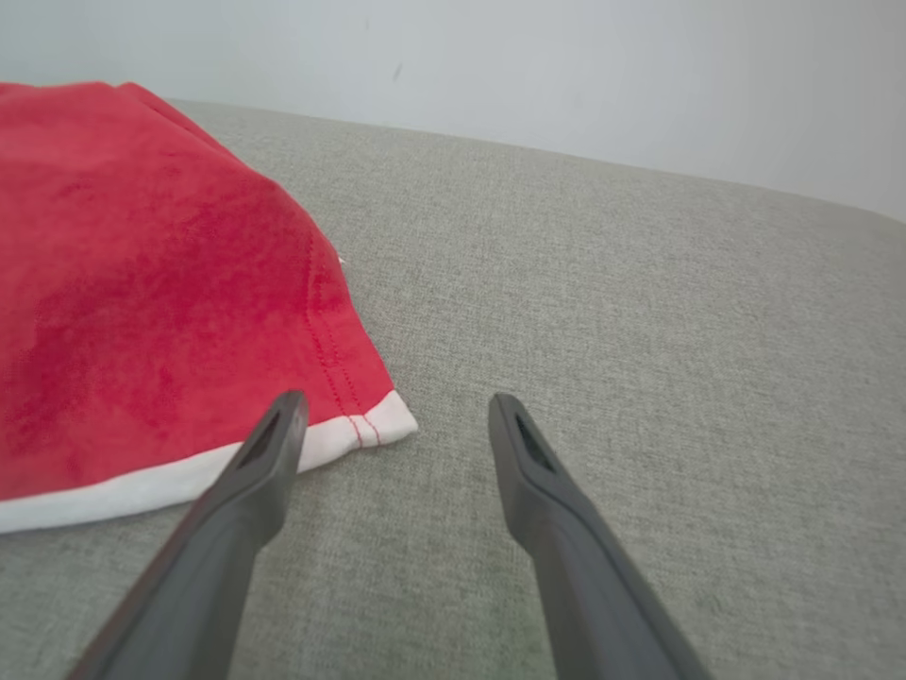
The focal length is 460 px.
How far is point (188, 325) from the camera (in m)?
0.124
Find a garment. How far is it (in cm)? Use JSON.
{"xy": [37, 313], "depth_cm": 10.5}
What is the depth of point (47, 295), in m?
0.105
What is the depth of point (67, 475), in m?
0.110
